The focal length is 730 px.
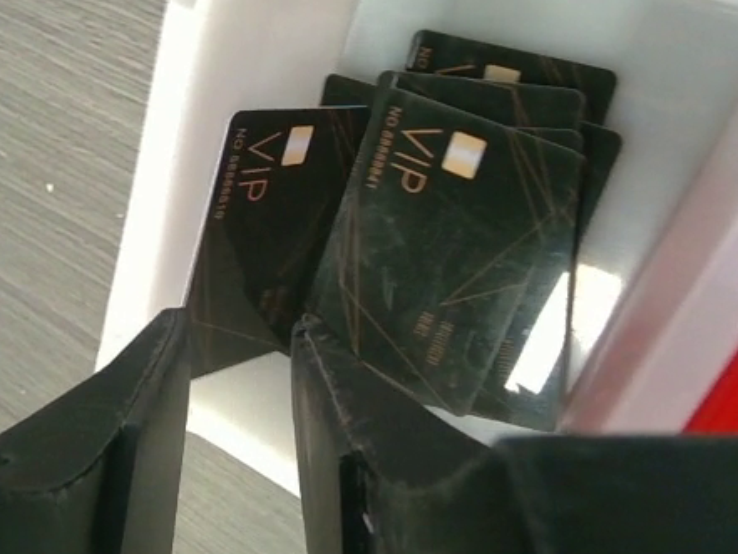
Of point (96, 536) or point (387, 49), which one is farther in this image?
point (387, 49)

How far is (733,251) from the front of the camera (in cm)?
12.1

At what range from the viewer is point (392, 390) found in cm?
10.2

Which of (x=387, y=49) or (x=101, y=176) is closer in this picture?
(x=387, y=49)

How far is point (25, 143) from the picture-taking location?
270 millimetres

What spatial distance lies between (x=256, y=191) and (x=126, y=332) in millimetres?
49

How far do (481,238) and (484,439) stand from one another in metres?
0.065

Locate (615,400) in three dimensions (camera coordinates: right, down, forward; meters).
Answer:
(0.044, 0.022, 0.141)

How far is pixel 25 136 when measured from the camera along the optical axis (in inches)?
10.60

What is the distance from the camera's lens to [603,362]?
0.201 metres

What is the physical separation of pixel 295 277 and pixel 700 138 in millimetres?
115

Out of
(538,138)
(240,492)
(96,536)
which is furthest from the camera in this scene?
(240,492)

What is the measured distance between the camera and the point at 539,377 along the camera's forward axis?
0.215 metres

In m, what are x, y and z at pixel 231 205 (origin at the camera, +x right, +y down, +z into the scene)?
(-0.035, -0.018, 0.180)

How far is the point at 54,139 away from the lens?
264 mm

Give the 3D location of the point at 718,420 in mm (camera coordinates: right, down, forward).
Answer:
(56, 23, 130)

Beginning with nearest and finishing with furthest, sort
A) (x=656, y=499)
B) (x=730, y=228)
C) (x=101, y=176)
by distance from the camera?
(x=656, y=499), (x=730, y=228), (x=101, y=176)

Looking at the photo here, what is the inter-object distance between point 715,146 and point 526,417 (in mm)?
88

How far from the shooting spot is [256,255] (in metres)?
0.202

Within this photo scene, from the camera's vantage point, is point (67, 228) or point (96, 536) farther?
point (67, 228)

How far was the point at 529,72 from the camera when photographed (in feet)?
0.637

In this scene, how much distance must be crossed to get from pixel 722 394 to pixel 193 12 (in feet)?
0.385

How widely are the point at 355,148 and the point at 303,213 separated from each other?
0.082 feet
